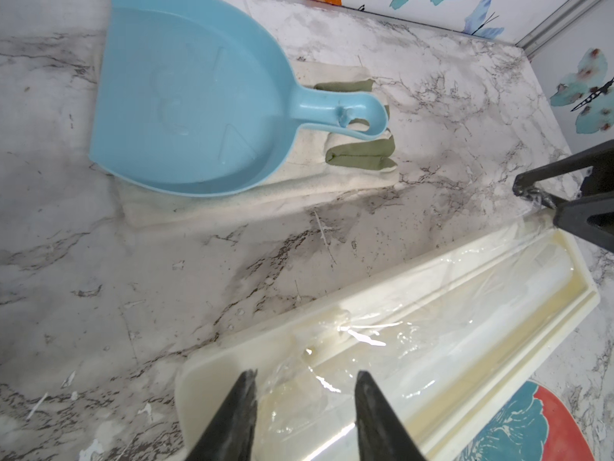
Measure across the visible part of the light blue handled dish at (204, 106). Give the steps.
Actual size ≈ 20.8 cm
Edges: (100, 83), (387, 123)
Size in the image = √((387 - 100)² + (123 - 83)²) = 290 px
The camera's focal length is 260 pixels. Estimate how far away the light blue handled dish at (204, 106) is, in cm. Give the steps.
Distance from the camera = focal length × actual size / size in the image = 260 × 20.8 / 290 = 18.6 cm
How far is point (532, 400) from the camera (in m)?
0.26
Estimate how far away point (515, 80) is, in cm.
48.0
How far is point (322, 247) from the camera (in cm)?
22.0
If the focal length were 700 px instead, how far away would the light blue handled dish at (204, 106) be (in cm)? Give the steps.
Distance from the camera = focal length × actual size / size in the image = 700 × 20.8 / 290 = 50.2 cm
